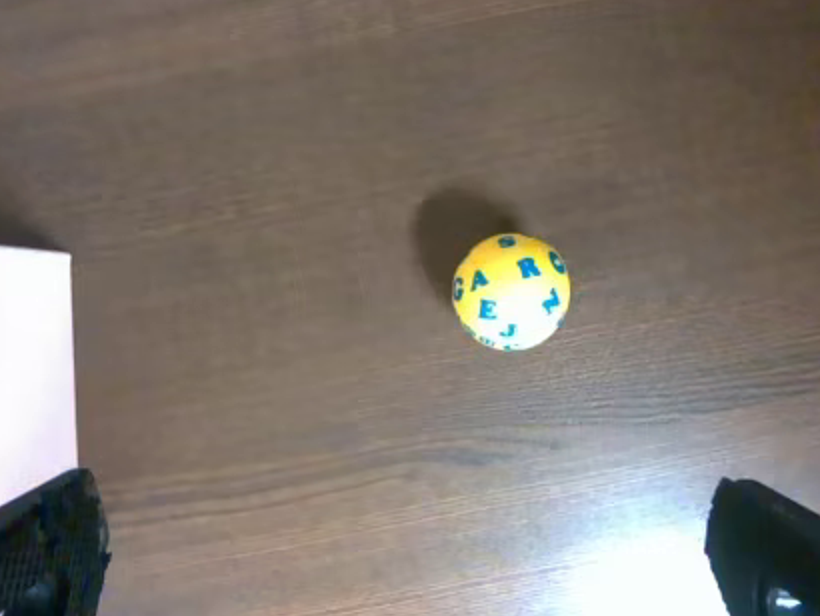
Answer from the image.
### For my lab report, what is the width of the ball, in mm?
63 millimeters

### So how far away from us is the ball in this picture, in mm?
343 millimeters

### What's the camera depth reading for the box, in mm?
337 millimeters

